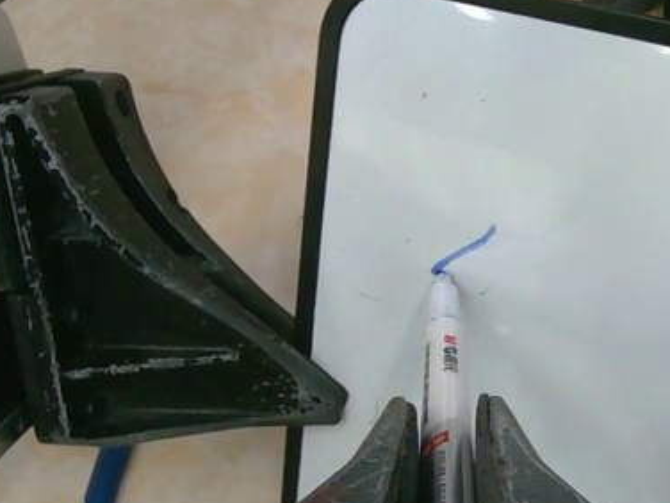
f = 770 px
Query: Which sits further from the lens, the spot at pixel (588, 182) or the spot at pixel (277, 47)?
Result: the spot at pixel (277, 47)
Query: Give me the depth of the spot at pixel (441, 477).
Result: 11.6 cm
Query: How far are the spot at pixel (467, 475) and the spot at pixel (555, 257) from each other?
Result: 8.9 cm
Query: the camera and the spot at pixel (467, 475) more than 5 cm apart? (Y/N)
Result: Y
